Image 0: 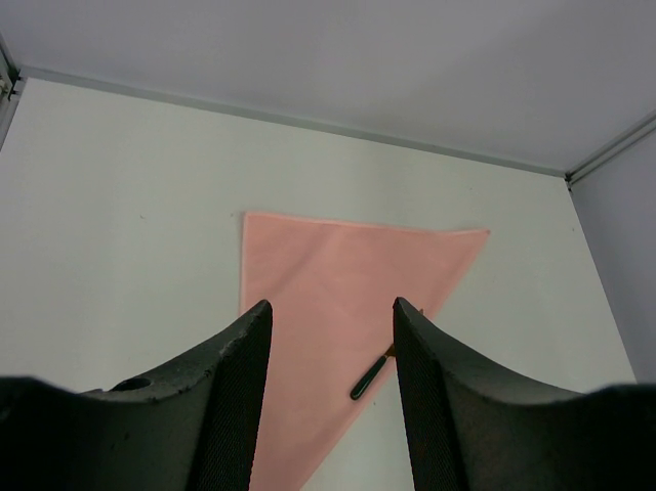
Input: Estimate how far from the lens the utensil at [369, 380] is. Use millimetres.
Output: 598 millimeters.
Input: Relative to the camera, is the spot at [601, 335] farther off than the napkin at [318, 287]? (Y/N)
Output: Y.
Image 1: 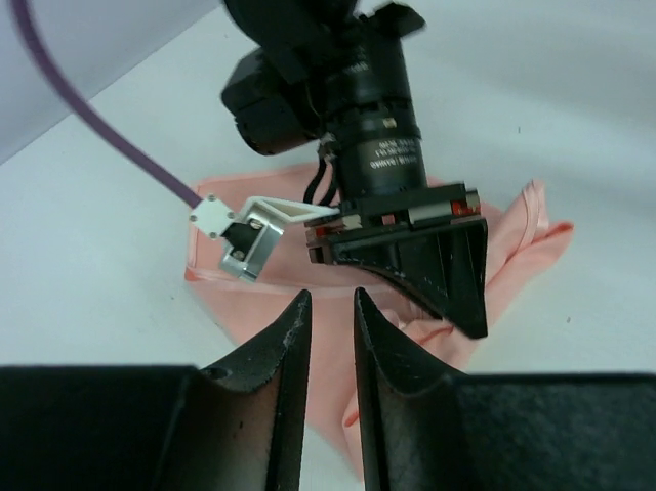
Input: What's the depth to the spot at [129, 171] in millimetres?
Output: 438 millimeters.
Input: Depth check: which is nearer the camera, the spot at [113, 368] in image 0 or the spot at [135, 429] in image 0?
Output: The spot at [135, 429] in image 0.
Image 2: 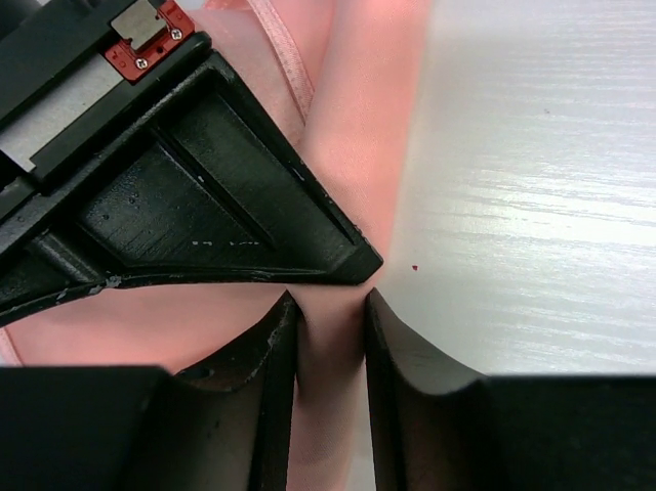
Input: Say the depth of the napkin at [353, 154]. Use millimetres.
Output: 143 millimeters.
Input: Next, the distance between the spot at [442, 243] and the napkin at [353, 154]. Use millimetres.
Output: 46 millimeters.
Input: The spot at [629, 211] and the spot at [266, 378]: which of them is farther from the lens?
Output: The spot at [629, 211].
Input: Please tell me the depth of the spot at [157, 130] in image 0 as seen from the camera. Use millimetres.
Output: 663 millimeters.
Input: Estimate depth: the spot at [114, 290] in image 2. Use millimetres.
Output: 186 millimeters.
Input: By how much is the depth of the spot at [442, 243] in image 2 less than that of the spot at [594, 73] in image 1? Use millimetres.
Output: 234 millimeters.
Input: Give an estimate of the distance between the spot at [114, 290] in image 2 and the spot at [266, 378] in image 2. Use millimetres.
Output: 141 millimeters.
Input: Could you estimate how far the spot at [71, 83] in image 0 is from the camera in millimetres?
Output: 652 millimeters.
